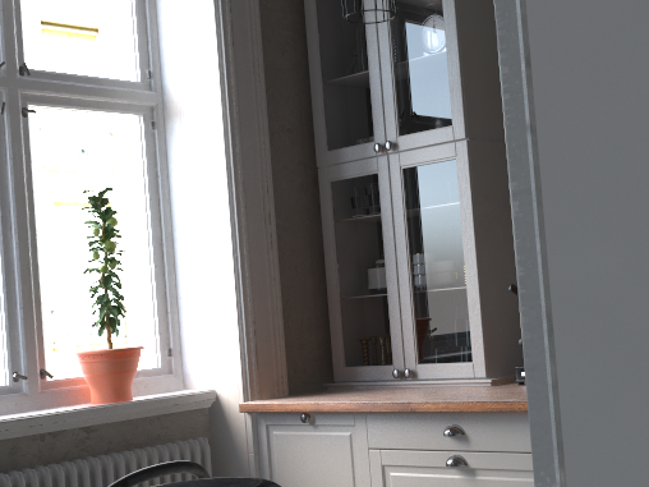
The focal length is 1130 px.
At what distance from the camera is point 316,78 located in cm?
479

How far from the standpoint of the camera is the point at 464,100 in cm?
425

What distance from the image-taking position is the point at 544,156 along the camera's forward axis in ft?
1.33

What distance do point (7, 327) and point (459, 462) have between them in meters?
1.73

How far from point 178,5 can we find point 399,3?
920 millimetres

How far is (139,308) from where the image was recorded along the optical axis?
29.5 feet

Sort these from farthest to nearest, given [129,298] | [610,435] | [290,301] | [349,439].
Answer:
[129,298]
[290,301]
[349,439]
[610,435]

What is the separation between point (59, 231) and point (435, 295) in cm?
483

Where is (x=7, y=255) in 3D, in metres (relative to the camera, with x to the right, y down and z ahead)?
(-1.15, 0.04, 4.28)

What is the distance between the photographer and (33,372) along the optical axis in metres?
4.28

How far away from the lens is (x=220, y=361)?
4571 millimetres

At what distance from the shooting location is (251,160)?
15.1 ft

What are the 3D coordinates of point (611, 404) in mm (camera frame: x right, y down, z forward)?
(100, 56, 385)

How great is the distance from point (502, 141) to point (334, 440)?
4.36ft

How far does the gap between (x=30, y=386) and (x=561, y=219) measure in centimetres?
406

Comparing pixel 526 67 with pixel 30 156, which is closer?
pixel 526 67

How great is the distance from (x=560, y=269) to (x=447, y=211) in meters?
3.94

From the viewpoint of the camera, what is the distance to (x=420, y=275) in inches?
174

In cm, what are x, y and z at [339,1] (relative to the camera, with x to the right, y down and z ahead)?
(6, -100, 471)

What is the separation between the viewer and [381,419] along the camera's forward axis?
13.0 feet

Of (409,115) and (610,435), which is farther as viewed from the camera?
(409,115)

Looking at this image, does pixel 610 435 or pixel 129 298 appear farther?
pixel 129 298

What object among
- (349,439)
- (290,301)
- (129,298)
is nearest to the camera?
(349,439)
